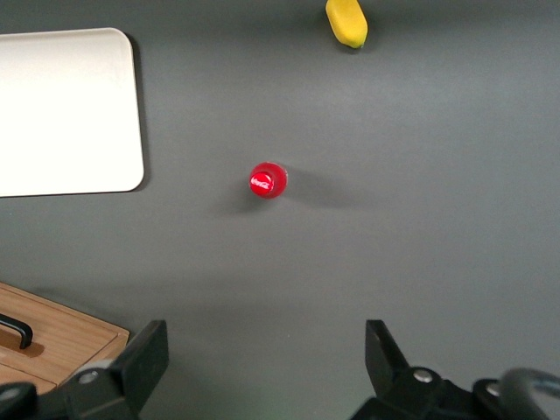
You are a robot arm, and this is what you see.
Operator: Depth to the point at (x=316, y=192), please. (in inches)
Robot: 22.4 in
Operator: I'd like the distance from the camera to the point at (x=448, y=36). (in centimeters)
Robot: 53.2 cm
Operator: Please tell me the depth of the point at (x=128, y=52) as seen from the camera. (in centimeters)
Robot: 54.8 cm
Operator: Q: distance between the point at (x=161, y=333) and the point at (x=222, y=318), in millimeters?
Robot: 487 mm
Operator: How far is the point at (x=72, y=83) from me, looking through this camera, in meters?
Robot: 0.557 m
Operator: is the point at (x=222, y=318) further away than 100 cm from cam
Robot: no
